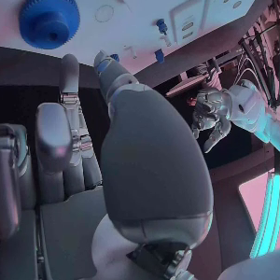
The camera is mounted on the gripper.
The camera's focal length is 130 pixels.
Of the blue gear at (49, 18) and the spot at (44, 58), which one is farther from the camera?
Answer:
Farther: the spot at (44, 58)
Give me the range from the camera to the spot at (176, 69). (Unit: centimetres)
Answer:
Roughly 52.4 cm from the viewpoint.
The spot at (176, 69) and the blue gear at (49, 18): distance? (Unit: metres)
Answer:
About 0.548 m apart.
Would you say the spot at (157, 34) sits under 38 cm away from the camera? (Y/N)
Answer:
Y
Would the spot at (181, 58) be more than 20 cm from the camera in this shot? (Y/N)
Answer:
Y
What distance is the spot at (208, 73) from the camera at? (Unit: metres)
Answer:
I'd say 1.423 m.
